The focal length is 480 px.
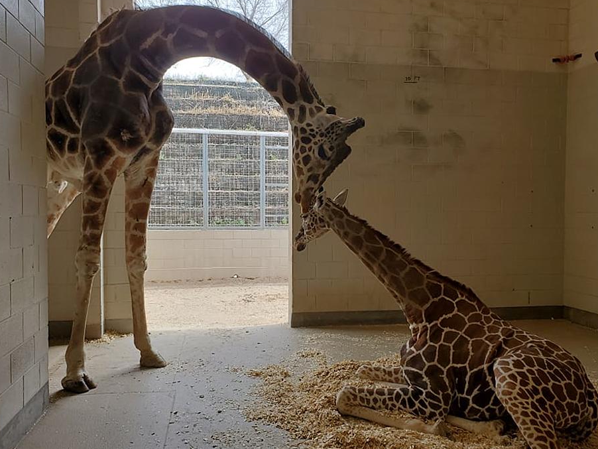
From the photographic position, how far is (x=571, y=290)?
5006mm

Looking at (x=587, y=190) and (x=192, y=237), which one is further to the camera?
(x=192, y=237)

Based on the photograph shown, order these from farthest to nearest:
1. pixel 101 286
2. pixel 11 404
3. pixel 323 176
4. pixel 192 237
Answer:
pixel 192 237
pixel 101 286
pixel 323 176
pixel 11 404

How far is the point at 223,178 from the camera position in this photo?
28.3 ft

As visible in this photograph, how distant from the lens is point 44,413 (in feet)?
8.58

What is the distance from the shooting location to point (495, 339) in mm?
2333

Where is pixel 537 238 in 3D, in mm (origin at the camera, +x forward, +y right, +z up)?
(5076, 2523, -147)

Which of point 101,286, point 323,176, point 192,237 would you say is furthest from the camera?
point 192,237

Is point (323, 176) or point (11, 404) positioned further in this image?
point (323, 176)

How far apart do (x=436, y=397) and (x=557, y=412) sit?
0.52 metres

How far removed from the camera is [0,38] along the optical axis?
82.6 inches

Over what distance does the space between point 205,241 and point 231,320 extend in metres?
3.09

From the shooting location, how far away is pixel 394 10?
4812 millimetres

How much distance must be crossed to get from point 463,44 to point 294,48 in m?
1.75

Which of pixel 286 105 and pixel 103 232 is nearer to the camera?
pixel 286 105

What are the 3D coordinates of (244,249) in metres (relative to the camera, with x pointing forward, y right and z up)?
(8.34, -0.94, -0.43)

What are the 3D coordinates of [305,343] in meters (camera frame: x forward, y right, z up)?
(4.06, 0.05, -1.00)

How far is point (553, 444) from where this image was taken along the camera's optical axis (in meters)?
1.91

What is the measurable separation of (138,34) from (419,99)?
2.87 meters

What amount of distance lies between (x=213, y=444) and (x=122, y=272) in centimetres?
252

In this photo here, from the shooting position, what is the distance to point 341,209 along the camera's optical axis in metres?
2.73

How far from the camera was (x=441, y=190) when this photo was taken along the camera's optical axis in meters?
4.93

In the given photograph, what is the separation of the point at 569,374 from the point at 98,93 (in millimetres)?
2977
